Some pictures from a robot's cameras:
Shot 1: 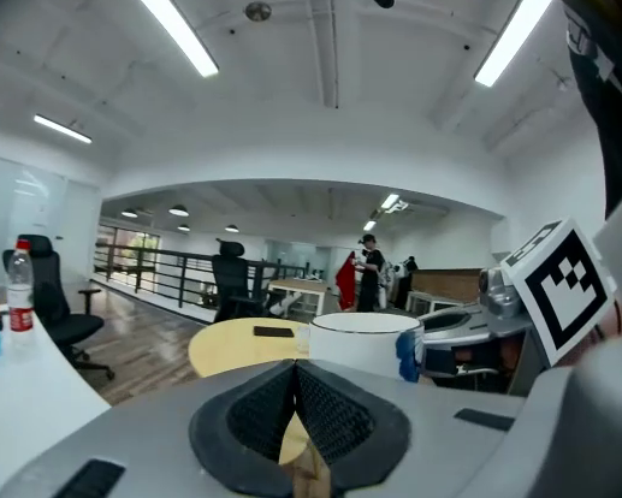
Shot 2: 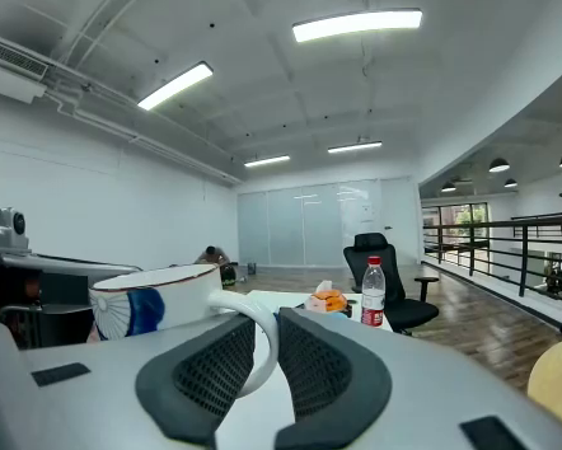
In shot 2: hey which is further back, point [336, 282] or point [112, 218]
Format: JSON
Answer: {"answer": "point [336, 282]"}
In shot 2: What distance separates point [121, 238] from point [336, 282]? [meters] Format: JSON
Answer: {"answer_m": 4.37}
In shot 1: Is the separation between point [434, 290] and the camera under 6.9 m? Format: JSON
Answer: {"answer": true}
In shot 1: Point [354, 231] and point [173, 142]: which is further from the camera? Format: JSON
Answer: {"answer": "point [354, 231]"}
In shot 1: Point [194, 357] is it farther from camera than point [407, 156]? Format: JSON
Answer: {"answer": false}
